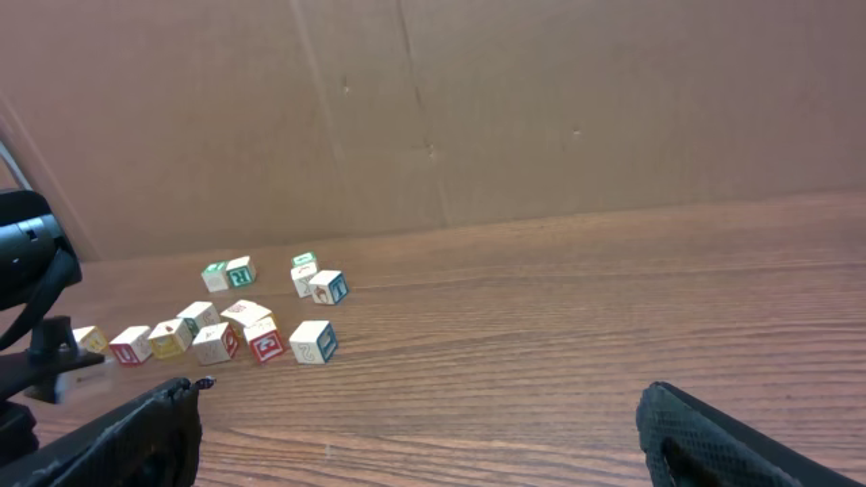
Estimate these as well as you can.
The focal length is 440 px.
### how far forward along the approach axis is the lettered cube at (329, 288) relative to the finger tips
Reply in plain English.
The forward offset of the lettered cube at (329, 288) from the gripper's fingertips along the approach axis is 36.7 cm.

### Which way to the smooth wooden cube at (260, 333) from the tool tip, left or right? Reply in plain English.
With the gripper as reference, the smooth wooden cube at (260, 333) sits to the left.

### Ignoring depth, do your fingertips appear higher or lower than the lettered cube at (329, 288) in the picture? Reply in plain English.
In the picture, the fingertips appear lower than the lettered cube at (329, 288).

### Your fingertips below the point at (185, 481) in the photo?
No.

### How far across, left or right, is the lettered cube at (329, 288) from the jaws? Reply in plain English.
Measured left/right from the fingertips, the lettered cube at (329, 288) sits 11.8 cm left.

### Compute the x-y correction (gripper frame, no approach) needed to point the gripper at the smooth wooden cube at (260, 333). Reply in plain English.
To line the gripper up with the smooth wooden cube at (260, 333) in its own frame, it should move 17.1 cm left and 19.5 cm down.

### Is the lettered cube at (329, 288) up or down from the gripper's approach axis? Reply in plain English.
In the gripper's frame, the vertical direction toward the lettered cube at (329, 288) is down.

